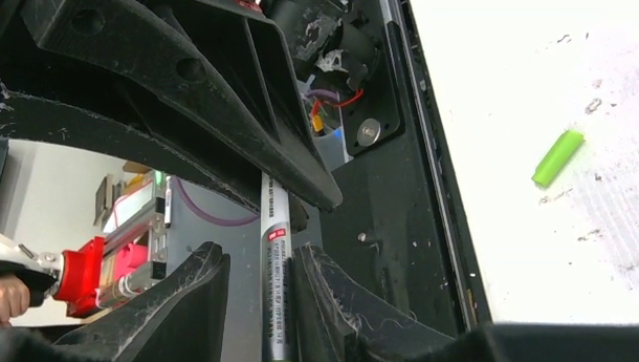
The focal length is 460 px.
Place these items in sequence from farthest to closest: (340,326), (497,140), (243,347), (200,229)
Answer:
1. (200,229)
2. (243,347)
3. (497,140)
4. (340,326)

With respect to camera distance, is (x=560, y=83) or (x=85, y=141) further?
(x=560, y=83)

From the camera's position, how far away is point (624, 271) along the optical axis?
29.6cm

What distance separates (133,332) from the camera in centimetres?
6.9

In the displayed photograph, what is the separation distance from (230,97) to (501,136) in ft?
0.952

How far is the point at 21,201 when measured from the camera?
2.193 metres

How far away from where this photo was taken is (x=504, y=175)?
369 mm

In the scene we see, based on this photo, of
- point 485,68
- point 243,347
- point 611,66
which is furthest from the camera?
point 243,347

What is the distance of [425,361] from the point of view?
4.1 centimetres

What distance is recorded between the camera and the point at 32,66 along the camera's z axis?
126 millimetres

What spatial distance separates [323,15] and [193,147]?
0.287 metres

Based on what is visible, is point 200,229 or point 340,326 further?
point 200,229

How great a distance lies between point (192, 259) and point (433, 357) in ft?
0.287

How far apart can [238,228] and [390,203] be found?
257 millimetres

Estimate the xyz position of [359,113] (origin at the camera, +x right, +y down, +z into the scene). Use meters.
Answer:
(0.042, -0.071, 0.496)

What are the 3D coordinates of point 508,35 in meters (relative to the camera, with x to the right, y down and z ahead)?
(0.156, -0.121, 0.399)

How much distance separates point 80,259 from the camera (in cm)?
92.0

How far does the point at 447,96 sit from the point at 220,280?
13.99 inches

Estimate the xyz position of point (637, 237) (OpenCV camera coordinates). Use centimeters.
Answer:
(19.2, 3.5, 29.7)

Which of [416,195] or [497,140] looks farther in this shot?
[416,195]

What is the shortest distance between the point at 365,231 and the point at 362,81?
6.16 inches

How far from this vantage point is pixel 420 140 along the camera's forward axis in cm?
43.8

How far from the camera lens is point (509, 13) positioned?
40.5cm
